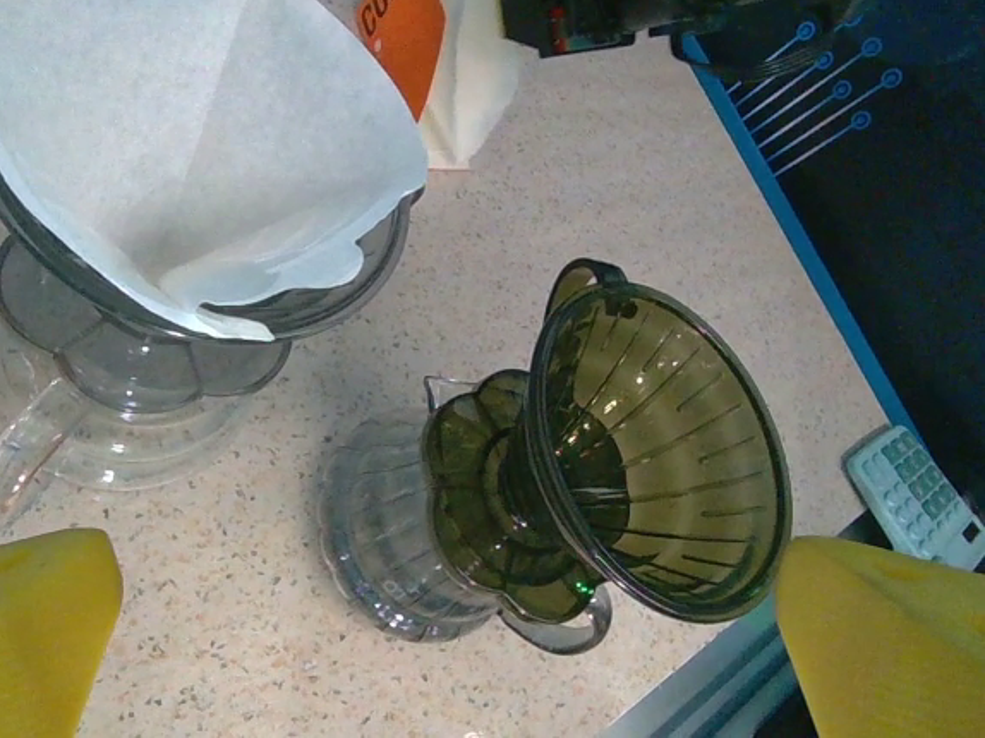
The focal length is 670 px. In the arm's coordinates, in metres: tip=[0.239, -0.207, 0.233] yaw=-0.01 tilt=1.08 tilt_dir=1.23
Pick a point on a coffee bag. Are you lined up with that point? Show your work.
Coffee bag: at (436, 35)
Going straight down, the gripper lands at: (152, 649)
Error right in the picture ~ 0.078 m
Error up in the picture ~ 0.333 m
Picture right, in the arm's axes = (cos(yaw), sin(yaw)) = (cos(-0.01), sin(-0.01)) = (1.000, -0.010)
Picture up, in the arm's axes = (-sin(yaw), cos(yaw)) = (0.010, 1.000)
Move = error right * picture right + error up * picture up = 0.078 * (1.000, -0.010) + 0.333 * (0.010, 1.000) = (0.081, 0.332) m
Goal = tip + move = (0.239, -0.207) + (0.081, 0.332) = (0.320, 0.125) m
Length of the move = sqrt(0.081**2 + 0.332**2) = 0.342 m
Lined up (within 0.02 m)? 0.342 >= 0.02, so no
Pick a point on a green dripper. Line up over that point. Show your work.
Green dripper: at (661, 447)
Going straight down, the gripper lands at: (152, 649)
Error right in the picture ~ 0.141 m
Error up in the picture ~ 0.068 m
Picture right, in the arm's axes = (cos(yaw), sin(yaw)) = (cos(-0.01), sin(-0.01)) = (1.000, -0.010)
Picture up, in the arm's axes = (-sin(yaw), cos(yaw)) = (0.010, 1.000)
Move = error right * picture right + error up * picture up = 0.141 * (1.000, -0.010) + 0.068 * (0.010, 1.000) = (0.142, 0.067) m
Goal = tip + move = (0.239, -0.207) + (0.142, 0.067) = (0.381, -0.140) m
Length of the move = sqrt(0.142**2 + 0.067**2) = 0.157 m
Lined up before moving (within 0.02 m)? 0.157 >= 0.02, so no
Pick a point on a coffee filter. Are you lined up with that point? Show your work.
Coffee filter: at (177, 120)
Going straight down, the gripper lands at: (152, 649)
Error right in the picture ~ -0.047 m (measured parallel to the ground, though from here the point appears right of the landing spot)
Error up in the picture ~ 0.128 m
Picture right, in the arm's axes = (cos(yaw), sin(yaw)) = (cos(-0.01), sin(-0.01)) = (1.000, -0.010)
Picture up, in the arm's axes = (-sin(yaw), cos(yaw)) = (0.010, 1.000)
Move = error right * picture right + error up * picture up = -0.047 * (1.000, -0.010) + 0.128 * (0.010, 1.000) = (-0.046, 0.128) m
Goal = tip + move = (0.239, -0.207) + (-0.046, 0.128) = (0.193, -0.079) m
Length of the move = sqrt((-0.046)**2 + 0.128**2) = 0.136 m
Lined up (within 0.02 m)? 0.136 >= 0.02, so no
